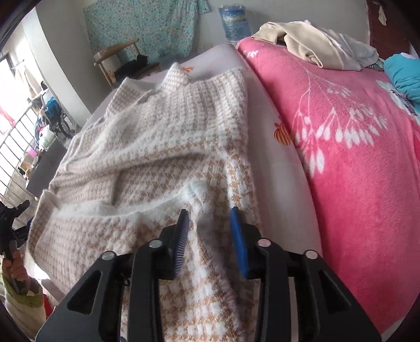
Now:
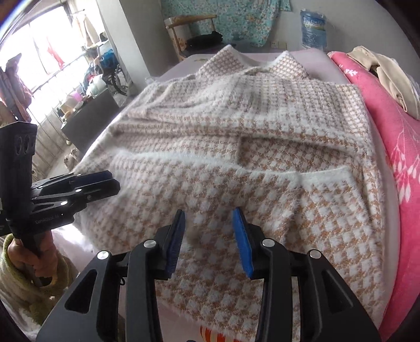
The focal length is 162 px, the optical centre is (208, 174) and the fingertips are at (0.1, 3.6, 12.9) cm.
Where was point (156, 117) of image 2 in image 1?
[71, 170]
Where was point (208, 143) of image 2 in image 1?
[98, 184]
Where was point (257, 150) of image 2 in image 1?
[129, 178]
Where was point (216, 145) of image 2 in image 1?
[102, 184]
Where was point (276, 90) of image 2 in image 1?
[149, 114]
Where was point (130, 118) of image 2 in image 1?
[61, 174]
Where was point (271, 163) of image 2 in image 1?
[136, 187]
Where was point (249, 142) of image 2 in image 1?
[125, 173]
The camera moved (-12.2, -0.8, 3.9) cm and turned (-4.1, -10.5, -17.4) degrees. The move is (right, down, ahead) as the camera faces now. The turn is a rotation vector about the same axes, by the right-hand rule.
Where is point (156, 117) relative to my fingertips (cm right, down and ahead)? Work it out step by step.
In image 1: (71, 170)
Lens distortion: too large to triangulate
Estimated depth ~ 23.3 cm
Right of the camera ~ -8.1 cm
Down from the camera ~ -8.9 cm
From the fingertips = (right, down, depth) - fingertips = (-8.1, -8.9, 23.3) - (0.1, 3.6, 12.9) = (-8.2, -12.5, 10.4) cm
Between the fingers? no
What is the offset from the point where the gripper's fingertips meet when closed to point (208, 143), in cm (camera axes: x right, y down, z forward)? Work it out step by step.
In image 1: (98, 184)
Lens distortion: too large to triangulate
Estimated depth ~ 19.0 cm
Right of the camera = (x - centre x) * depth / focal length = (208 - 208) * 19.0 / 162 = 0.0 cm
Down from the camera = (y - centre y) * depth / focal length = (143 - 174) * 19.0 / 162 = -3.6 cm
From the fingertips = (right, down, depth) - fingertips = (0.0, -3.6, 19.0) - (0.1, 3.6, 12.9) = (-0.1, -7.2, 6.1) cm
Between the fingers? no
